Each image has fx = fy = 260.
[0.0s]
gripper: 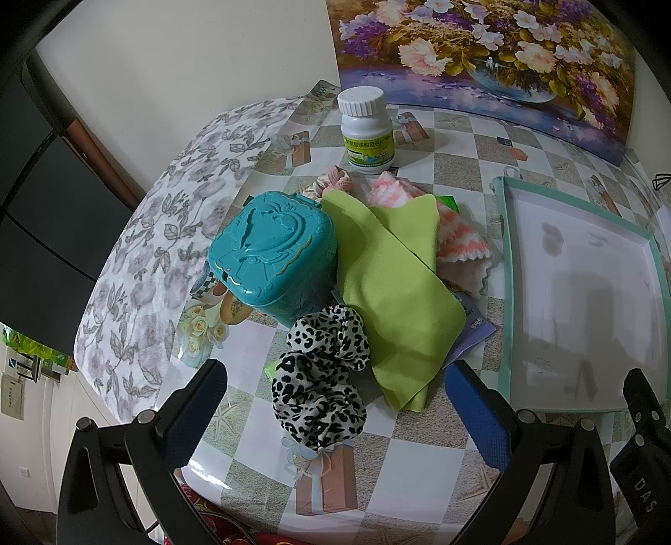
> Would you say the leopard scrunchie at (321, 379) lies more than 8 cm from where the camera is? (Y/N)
Y.
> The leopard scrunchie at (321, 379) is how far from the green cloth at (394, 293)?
Around 7.4 cm.
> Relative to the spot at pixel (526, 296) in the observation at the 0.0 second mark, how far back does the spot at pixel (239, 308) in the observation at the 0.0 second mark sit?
Around 5.9 cm.
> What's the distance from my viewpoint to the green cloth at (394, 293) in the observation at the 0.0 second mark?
Around 16.8 cm.
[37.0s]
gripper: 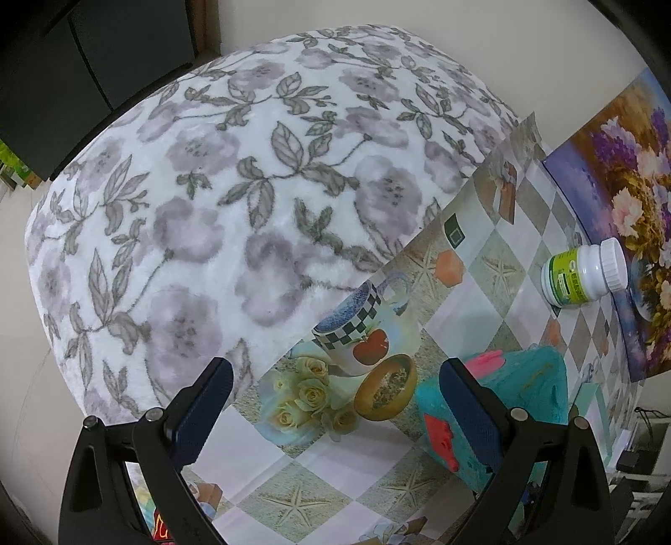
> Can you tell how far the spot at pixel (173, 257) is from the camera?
Around 15.6 cm.
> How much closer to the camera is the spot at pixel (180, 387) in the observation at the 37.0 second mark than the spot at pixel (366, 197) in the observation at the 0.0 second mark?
13.3 cm.
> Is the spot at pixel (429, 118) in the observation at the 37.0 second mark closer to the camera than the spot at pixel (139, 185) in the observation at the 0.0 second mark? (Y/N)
Y.
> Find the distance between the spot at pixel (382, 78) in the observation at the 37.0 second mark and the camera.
Around 22.9 cm.
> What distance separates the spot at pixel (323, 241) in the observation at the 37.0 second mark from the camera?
Around 17.7 cm.
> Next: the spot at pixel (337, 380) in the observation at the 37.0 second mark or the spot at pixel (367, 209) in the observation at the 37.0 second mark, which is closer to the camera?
The spot at pixel (337, 380) in the observation at the 37.0 second mark.
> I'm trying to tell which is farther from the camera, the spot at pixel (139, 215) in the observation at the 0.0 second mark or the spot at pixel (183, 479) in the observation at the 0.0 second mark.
The spot at pixel (139, 215) in the observation at the 0.0 second mark.
